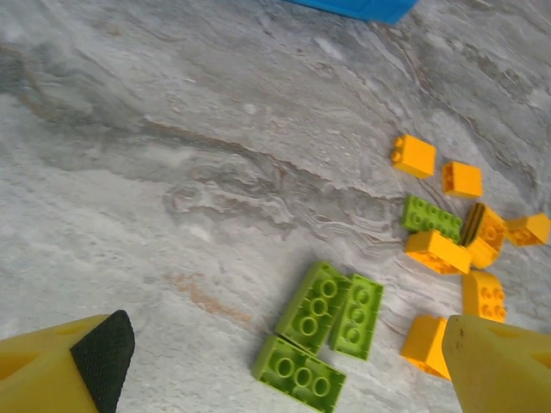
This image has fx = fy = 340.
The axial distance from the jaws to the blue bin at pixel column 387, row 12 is 312 mm.
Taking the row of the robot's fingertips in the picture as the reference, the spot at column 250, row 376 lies below it.
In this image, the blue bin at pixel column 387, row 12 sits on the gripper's right.
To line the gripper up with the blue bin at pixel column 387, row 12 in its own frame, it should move 101 mm right and 103 mm up.
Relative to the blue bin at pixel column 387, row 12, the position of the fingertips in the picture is lower.
